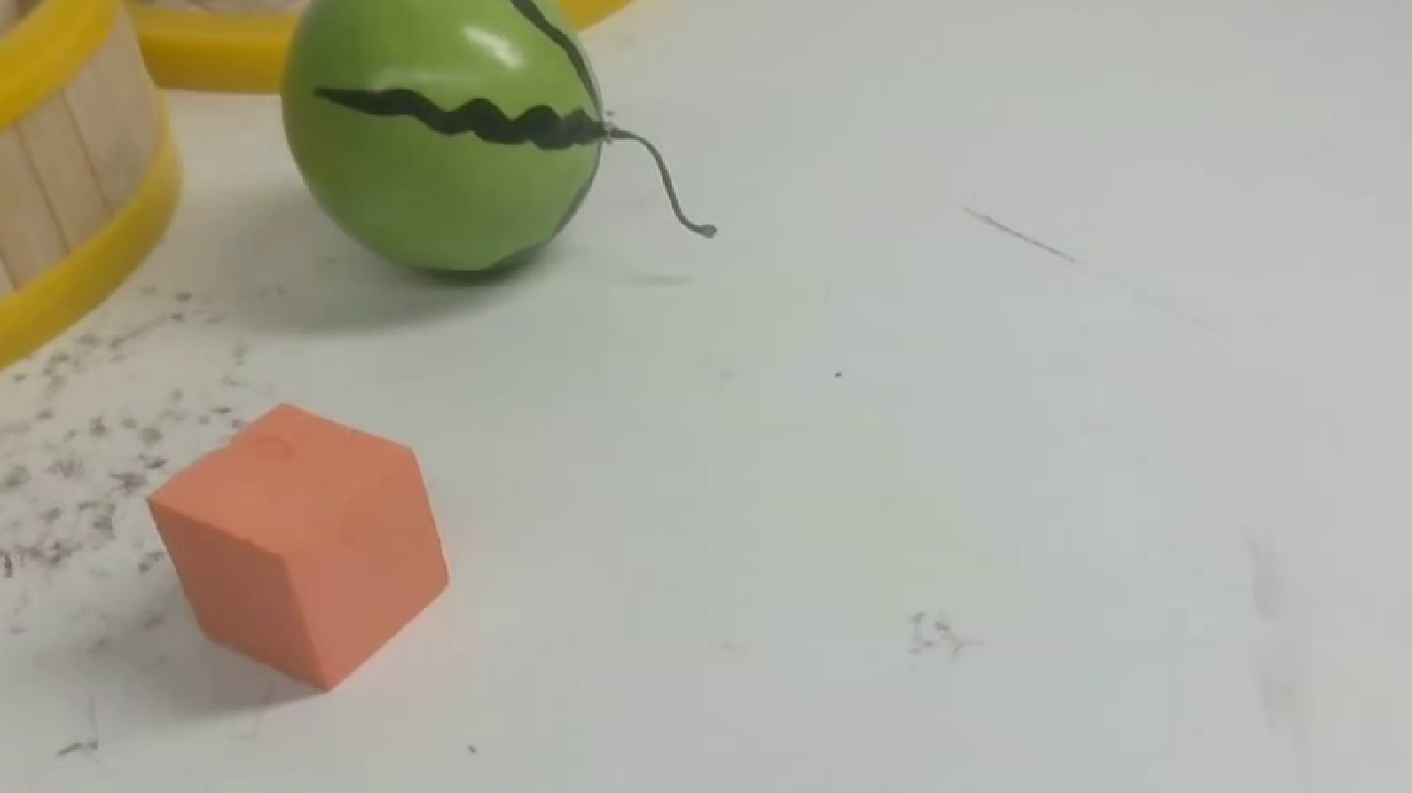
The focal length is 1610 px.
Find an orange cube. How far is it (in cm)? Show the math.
Position in the image: (291, 517)
Edge pixels: (197, 619), (419, 469)
Size in pixels = sqrt((419 - 197)^2 + (619 - 469)^2) = 268 px
True size ≈ 5.4 cm
Distance from the camera = focal length * true size / size in pixels = 1610 * 5.4 / 268 = 32.4 cm
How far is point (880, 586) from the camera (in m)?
0.324
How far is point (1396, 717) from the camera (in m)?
0.292
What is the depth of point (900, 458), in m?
0.354
